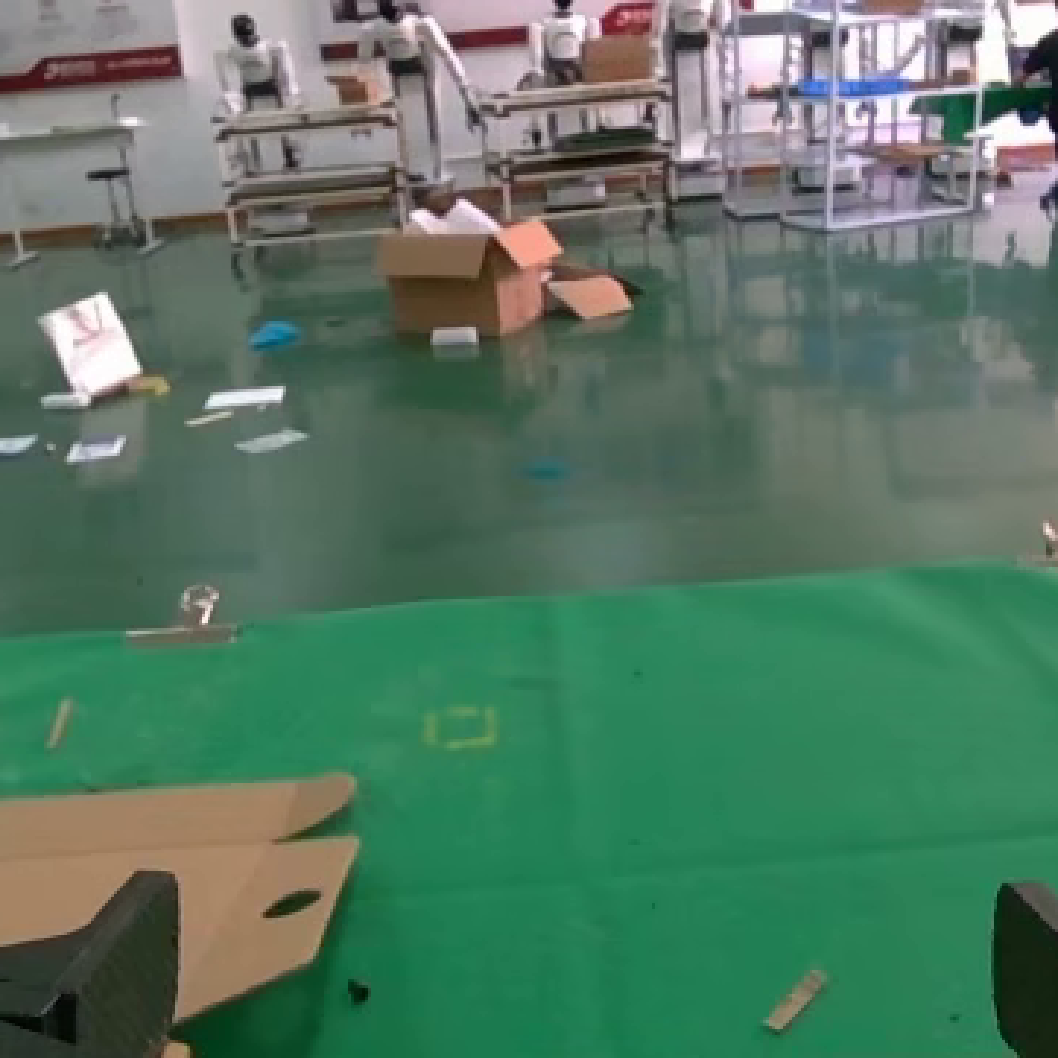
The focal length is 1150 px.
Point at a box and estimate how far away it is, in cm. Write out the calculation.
Location: (448, 279)
Edge pixels: (388, 288), (543, 276)
Size in the image = sqrt((543 - 388)**2 + (288 - 276)**2) = 155 px
Physical size ~ 60.3 cm
Distance = focal length * physical size / size in the image = 1150 * 60.3 / 155 = 447.4 cm
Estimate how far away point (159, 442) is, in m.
3.658
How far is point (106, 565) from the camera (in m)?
2.809
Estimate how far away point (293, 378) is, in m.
4.246
